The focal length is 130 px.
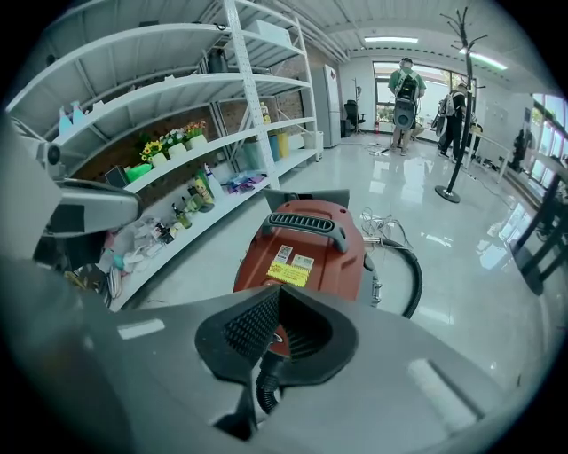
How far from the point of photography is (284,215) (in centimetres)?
21.4

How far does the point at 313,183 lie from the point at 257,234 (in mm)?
1168

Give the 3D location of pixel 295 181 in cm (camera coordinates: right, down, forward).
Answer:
(13.1, -45.2, 140.0)

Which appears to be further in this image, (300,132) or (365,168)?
(300,132)

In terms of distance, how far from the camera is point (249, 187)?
3.357 ft

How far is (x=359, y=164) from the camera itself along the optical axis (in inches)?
59.94

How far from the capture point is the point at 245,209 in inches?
45.19

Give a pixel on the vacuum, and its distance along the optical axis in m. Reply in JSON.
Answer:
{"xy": [310, 245], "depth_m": 0.208}

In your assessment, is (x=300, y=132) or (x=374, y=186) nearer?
(x=374, y=186)

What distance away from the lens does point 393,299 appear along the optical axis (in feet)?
1.377

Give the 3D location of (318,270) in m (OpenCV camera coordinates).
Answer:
(0.049, 0.066, 0.177)

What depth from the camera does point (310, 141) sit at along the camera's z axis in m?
1.678

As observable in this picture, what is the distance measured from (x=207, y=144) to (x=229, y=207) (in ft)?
1.444

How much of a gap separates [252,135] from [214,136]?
25.89 inches

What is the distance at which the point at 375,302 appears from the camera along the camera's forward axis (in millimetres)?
196

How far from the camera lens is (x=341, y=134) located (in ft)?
10.420

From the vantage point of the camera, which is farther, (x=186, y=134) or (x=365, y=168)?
(x=365, y=168)

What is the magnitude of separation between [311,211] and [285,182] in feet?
4.110
